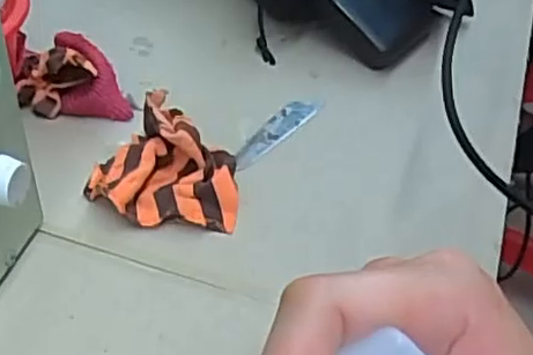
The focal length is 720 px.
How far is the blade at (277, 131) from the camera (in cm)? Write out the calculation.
Endpoints: (236, 168), (315, 103)
Real size ≈ 7.5 cm
Apparent size = √((315 − 236)² + (168 − 103)²) = 102 px
Distance = focal length × real size ÷ apparent size = 720 × 7.5 ÷ 102 = 52.9 cm
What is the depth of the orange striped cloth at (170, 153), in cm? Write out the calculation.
Endpoints: (119, 147), (235, 229)
Real size ≈ 9.4 cm
Apparent size = √((235 − 119)² + (229 − 147)²) = 142 px
Distance = focal length × real size ÷ apparent size = 720 × 9.4 ÷ 142 = 47.7 cm
